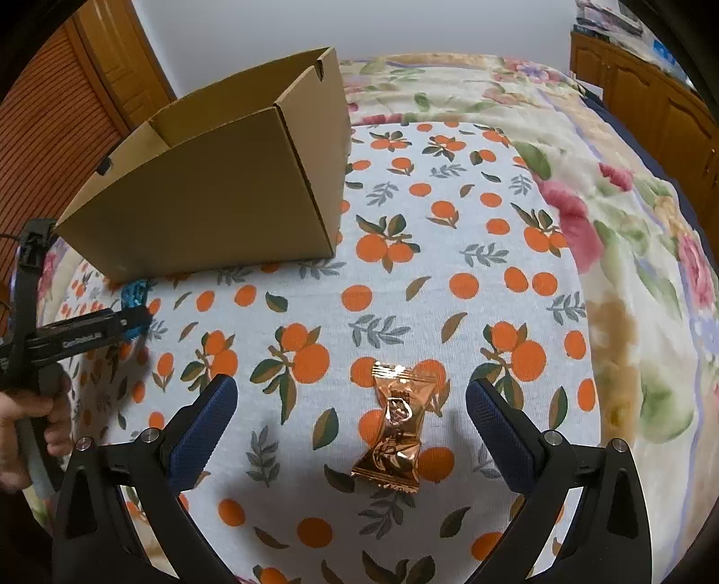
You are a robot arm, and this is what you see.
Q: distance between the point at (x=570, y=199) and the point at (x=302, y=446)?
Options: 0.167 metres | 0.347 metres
0.347 metres
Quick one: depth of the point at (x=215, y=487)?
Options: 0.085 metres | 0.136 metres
0.136 metres
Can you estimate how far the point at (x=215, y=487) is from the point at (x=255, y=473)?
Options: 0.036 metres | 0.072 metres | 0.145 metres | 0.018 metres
0.036 metres
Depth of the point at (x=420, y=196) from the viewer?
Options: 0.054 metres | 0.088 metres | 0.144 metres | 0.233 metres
0.233 metres
